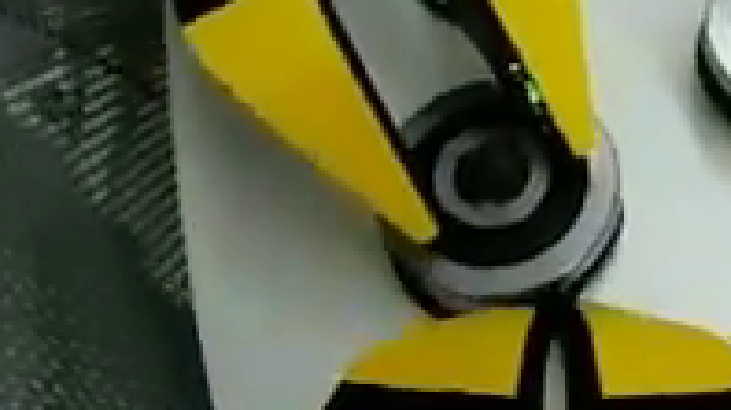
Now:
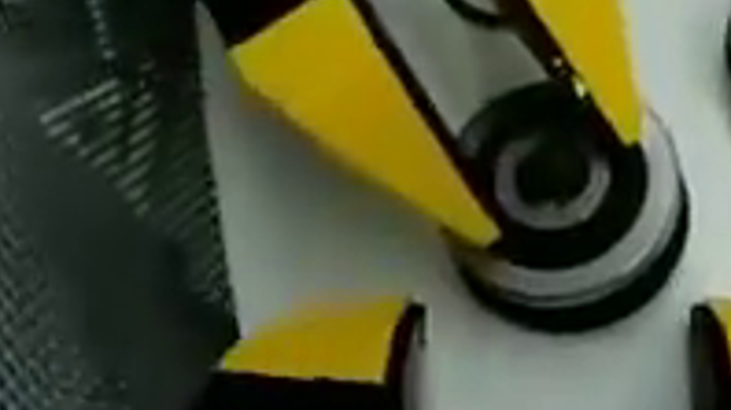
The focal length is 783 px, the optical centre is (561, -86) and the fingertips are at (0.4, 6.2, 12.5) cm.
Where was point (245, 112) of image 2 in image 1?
[198, 94]
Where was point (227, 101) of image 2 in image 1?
[184, 84]
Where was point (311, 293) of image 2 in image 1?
[257, 284]
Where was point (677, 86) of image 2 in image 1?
[645, 89]
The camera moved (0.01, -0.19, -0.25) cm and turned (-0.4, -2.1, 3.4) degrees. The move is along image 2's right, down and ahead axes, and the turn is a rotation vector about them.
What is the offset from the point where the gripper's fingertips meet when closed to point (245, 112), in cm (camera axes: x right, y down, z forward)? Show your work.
In image 1: (198, 94)
Lens distortion: too large to triangulate
Depth by eye ≈ 16.7 cm
Right of the camera ≈ -7.3 cm
Down from the camera ≈ 4.6 cm
Offset = (right, down, depth) - fingertips = (-7.3, 4.6, 16.7) - (0.4, 6.2, 12.5) = (-7.7, -1.6, 4.2) cm
Between the fingers? no
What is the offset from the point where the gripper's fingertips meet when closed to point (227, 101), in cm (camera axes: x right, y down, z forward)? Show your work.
In image 1: (184, 84)
Lens distortion: too large to triangulate
Depth by eye ≈ 17.0 cm
Right of the camera ≈ -7.9 cm
Down from the camera ≈ 4.4 cm
Offset = (right, down, depth) - fingertips = (-7.9, 4.4, 17.0) - (0.4, 6.2, 12.5) = (-8.3, -1.8, 4.5) cm
Between the fingers? no
